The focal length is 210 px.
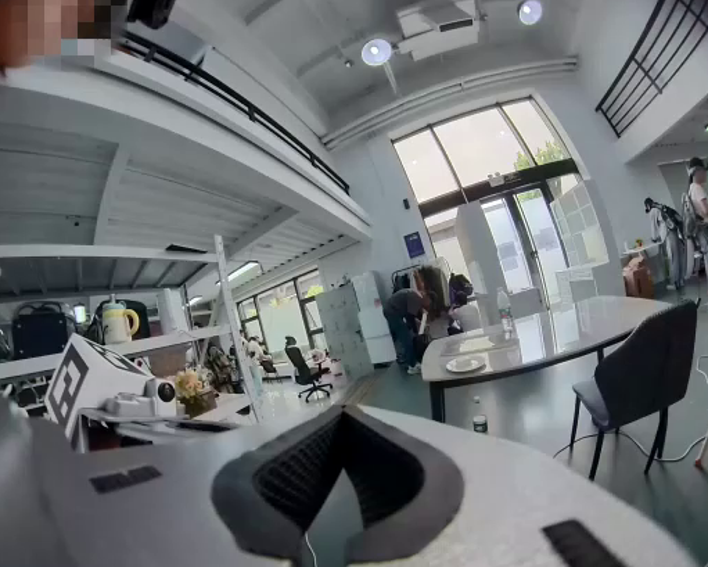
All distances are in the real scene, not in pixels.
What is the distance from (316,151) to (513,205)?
3953 mm

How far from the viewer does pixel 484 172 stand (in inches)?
143.16

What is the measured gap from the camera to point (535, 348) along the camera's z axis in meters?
0.65

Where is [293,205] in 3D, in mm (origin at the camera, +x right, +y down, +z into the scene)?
(-679, -883, 2248)

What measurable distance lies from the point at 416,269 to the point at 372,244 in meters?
1.11

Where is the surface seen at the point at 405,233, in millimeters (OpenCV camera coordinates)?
(986, -966, 3959)

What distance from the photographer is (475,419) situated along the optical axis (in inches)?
41.42

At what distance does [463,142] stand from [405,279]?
3.32m

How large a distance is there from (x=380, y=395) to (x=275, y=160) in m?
3.06

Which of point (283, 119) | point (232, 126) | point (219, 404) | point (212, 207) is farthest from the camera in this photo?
point (283, 119)

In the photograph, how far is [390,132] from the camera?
13.305 feet

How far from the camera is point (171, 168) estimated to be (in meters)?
1.41

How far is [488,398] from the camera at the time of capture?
1632mm

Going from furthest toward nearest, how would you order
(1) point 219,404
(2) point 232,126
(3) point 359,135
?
(3) point 359,135, (2) point 232,126, (1) point 219,404

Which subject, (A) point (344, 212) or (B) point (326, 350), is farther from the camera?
(B) point (326, 350)

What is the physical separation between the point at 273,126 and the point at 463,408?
12.935ft

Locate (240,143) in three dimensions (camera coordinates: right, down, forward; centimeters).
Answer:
(-90.1, -115.3, 140.8)

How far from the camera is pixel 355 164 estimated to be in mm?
4402

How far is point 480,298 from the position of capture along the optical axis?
2718 mm

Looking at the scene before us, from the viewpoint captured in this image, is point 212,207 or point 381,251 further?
point 381,251

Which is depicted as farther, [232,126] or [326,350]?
[326,350]

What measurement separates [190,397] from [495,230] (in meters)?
4.82

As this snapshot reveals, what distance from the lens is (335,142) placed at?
417.2cm
